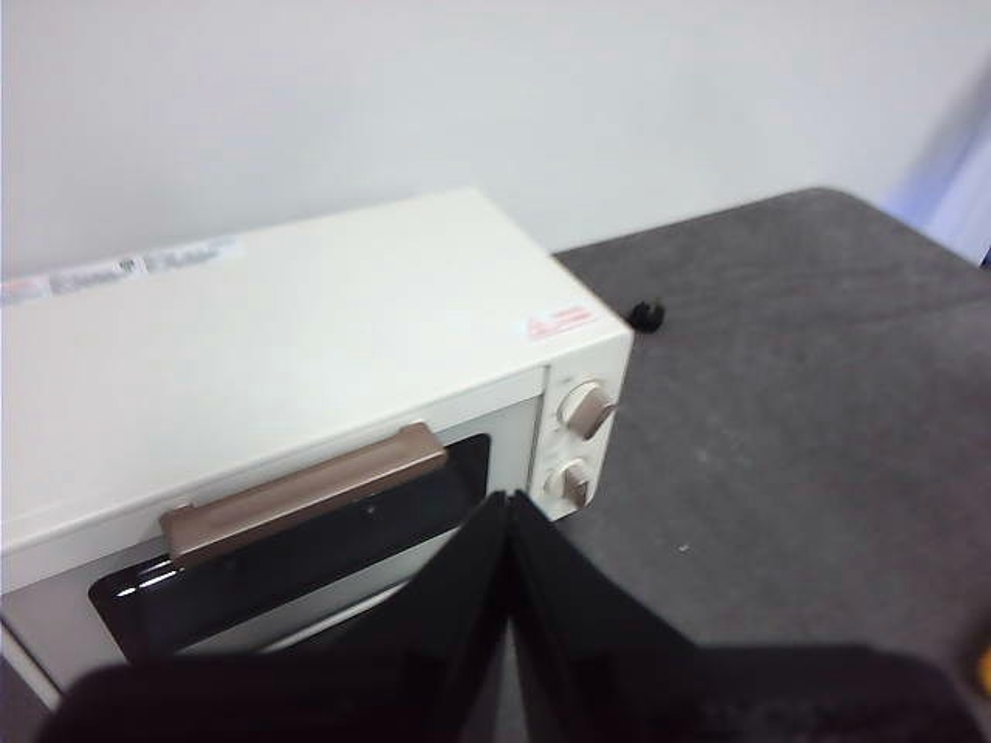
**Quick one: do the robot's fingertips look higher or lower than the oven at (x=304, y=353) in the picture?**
Lower.

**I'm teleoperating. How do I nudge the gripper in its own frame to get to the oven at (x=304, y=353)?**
Left: 0.115 m, down: 0.057 m and forward: 0.267 m.

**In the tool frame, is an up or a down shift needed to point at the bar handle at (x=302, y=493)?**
Down.

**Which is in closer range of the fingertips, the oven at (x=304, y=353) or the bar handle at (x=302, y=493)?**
The bar handle.

